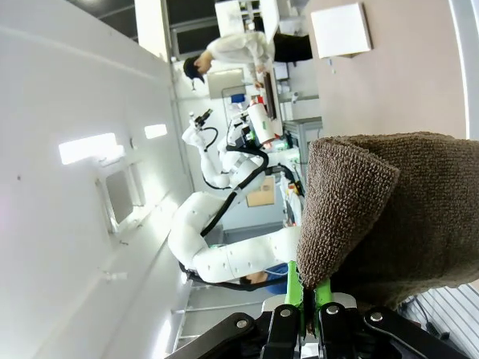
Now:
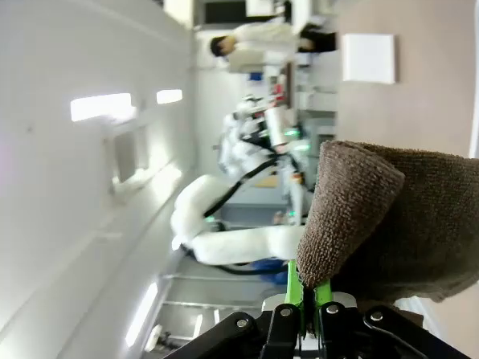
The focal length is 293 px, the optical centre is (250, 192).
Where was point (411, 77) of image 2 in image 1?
[387, 37]
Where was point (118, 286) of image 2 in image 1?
[130, 326]
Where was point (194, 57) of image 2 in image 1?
[175, 88]
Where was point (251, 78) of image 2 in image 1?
[233, 101]
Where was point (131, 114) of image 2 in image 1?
[119, 152]
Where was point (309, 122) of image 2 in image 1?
[295, 130]
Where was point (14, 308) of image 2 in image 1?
[26, 358]
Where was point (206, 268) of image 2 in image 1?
[218, 297]
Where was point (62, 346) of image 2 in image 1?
out of view
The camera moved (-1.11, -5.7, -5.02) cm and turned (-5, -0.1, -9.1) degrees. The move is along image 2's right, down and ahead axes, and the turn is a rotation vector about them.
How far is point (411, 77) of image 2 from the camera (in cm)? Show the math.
In image 1: (387, 37)
Lens distortion: too large to triangulate
Depth ≈ 45.5 cm
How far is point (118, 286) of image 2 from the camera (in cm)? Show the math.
In image 1: (130, 326)
Lens distortion: too large to triangulate
Depth ≈ 276.4 cm
